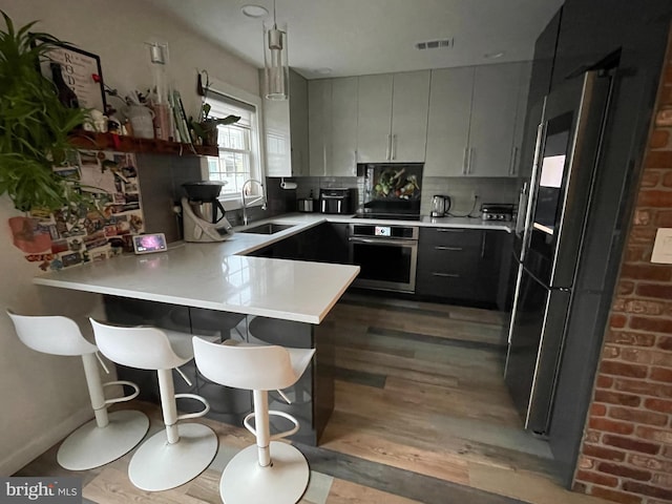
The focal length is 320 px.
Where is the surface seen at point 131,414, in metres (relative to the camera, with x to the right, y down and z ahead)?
(-1.19, 0.95, 1.88)

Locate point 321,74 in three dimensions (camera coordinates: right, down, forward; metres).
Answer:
(-0.15, -1.86, 3.37)

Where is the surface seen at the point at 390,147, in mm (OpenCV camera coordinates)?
(584, -1129, 3479)

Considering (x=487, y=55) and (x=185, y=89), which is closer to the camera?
(x=185, y=89)

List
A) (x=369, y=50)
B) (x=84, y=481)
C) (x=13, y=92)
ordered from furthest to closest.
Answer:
(x=369, y=50) > (x=84, y=481) > (x=13, y=92)

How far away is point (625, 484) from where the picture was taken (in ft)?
4.45

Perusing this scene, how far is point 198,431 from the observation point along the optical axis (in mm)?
1754

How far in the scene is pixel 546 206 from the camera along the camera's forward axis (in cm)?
160

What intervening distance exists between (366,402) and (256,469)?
75cm

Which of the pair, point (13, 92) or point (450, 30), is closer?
point (13, 92)

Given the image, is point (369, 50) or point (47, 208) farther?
point (369, 50)

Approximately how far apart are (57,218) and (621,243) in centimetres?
246

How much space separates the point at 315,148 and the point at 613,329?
3182 mm

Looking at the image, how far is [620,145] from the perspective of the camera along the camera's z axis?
1.19m

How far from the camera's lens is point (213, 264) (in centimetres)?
178

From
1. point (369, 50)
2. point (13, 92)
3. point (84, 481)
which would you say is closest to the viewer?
point (13, 92)

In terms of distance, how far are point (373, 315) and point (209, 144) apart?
81.6 inches

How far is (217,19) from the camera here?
7.09 feet

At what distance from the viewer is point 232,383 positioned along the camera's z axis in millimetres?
1187

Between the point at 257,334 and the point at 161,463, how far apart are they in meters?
0.77

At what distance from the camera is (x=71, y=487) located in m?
1.40

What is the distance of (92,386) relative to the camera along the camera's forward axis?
1.66m

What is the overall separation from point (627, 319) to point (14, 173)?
242 cm
